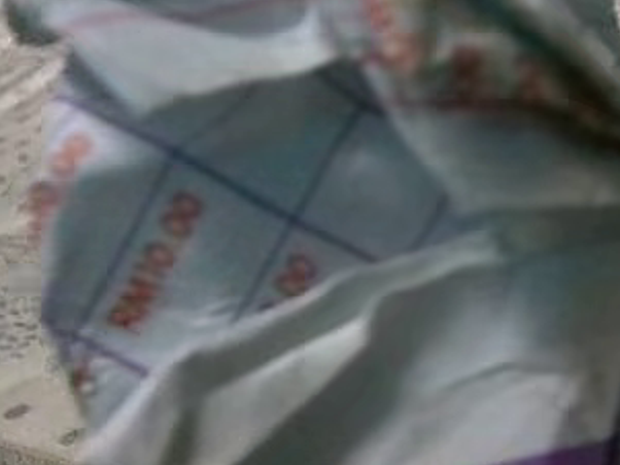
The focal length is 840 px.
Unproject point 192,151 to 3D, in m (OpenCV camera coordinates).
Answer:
(-0.009, -0.006, 0.070)

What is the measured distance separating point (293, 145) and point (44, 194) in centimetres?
2.1

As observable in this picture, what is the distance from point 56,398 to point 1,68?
0.30m

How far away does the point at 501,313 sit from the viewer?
63 mm

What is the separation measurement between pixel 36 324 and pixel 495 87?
28.6 cm

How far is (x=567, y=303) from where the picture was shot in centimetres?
6.3

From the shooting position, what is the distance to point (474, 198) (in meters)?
0.07

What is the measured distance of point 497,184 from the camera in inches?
2.56

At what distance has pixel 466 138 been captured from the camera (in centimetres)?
6.6

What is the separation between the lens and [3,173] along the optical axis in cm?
42.5

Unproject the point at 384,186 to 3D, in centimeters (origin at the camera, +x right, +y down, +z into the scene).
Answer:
(0.6, -0.4, 6.7)

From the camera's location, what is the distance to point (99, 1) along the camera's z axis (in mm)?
73

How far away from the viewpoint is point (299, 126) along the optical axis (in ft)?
0.23

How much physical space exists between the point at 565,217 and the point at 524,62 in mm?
13

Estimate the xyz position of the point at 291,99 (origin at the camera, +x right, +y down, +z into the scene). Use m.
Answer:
(-0.001, -0.011, 0.068)

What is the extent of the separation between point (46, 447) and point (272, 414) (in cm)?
23.1

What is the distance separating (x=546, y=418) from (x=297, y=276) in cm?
2.3

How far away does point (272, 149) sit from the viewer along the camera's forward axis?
6.9 centimetres
